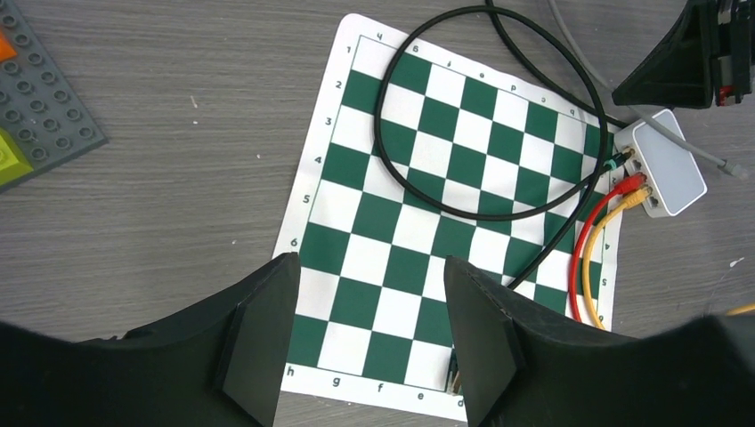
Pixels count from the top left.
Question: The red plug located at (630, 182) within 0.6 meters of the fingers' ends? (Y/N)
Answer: Y

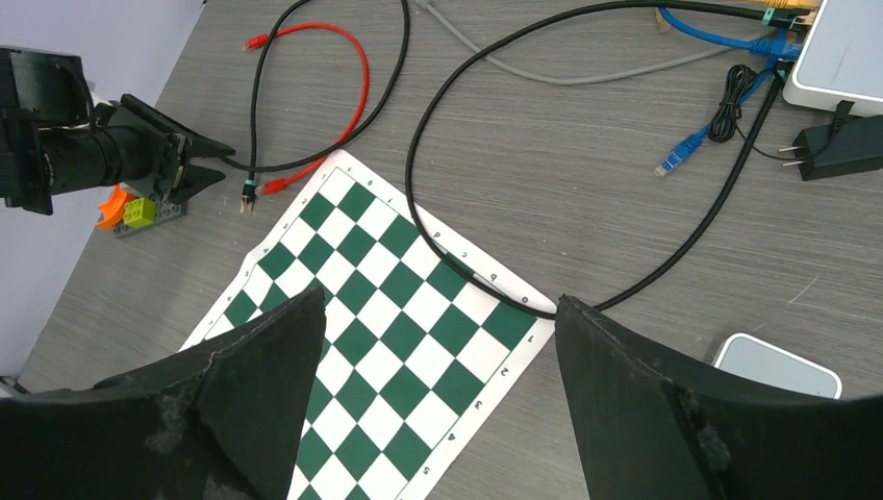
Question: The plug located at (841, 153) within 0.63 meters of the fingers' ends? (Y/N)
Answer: Y

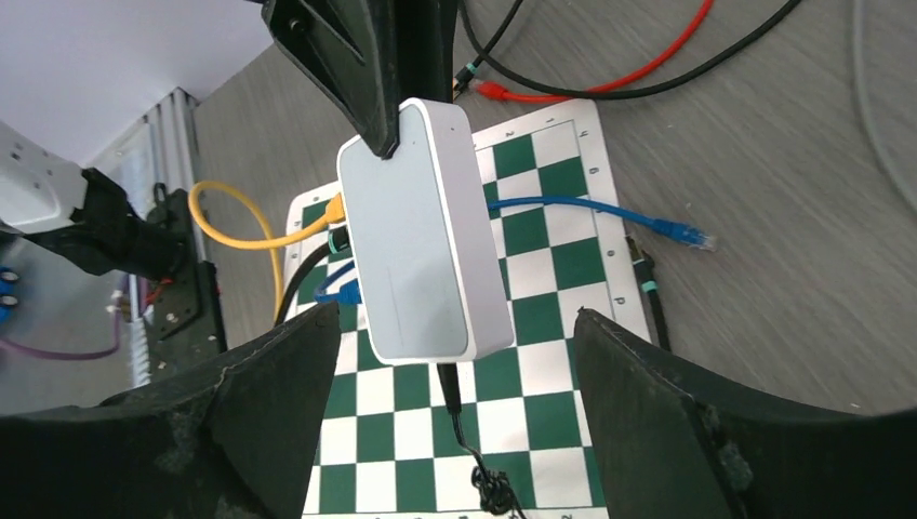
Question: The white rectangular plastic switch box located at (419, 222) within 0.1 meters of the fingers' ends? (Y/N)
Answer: Y

